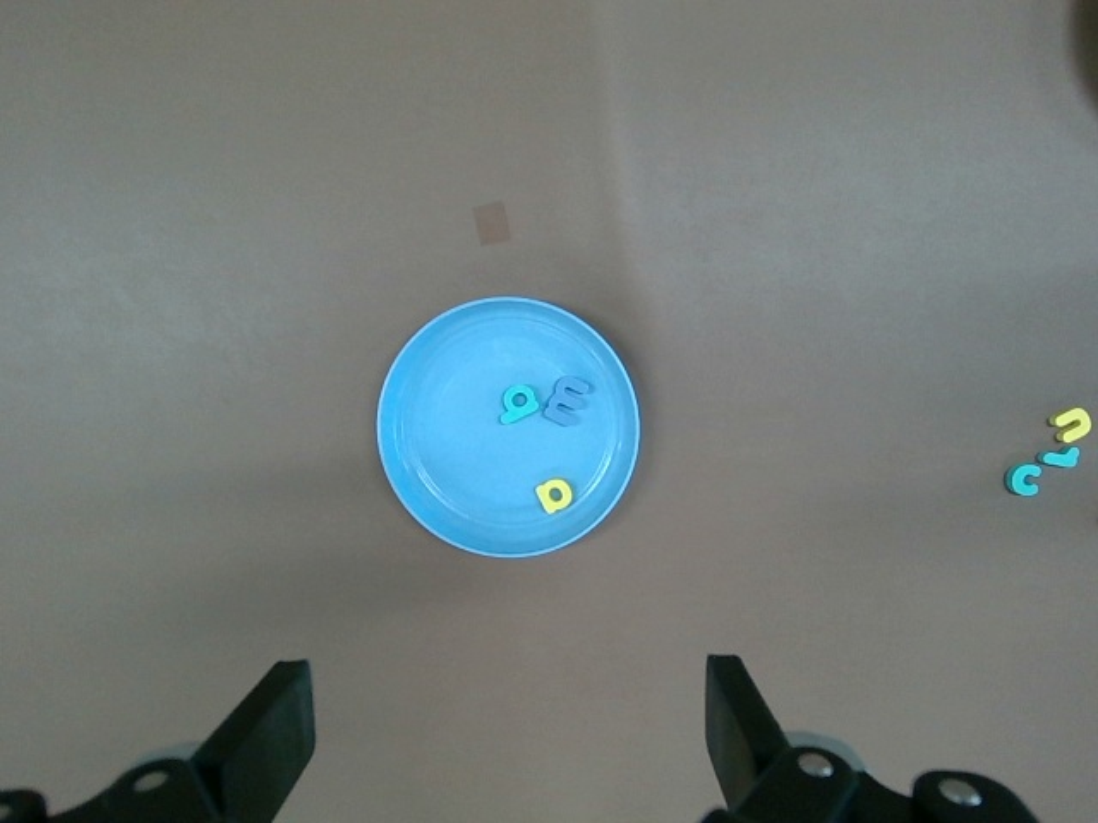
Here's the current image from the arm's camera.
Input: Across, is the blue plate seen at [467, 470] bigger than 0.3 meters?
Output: No.
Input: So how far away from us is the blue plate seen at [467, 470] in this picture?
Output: Roughly 52.5 centimeters.
